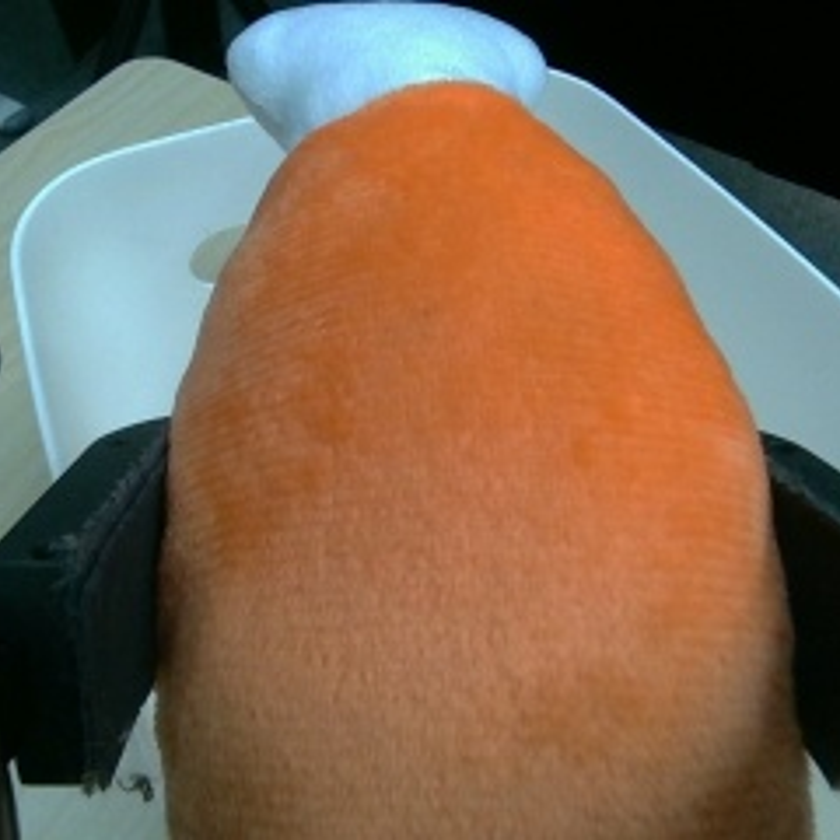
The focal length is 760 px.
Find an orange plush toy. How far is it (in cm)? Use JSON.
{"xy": [477, 638], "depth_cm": 6.4}
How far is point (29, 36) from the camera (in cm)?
149.8
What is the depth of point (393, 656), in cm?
6.4
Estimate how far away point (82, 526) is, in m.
0.070
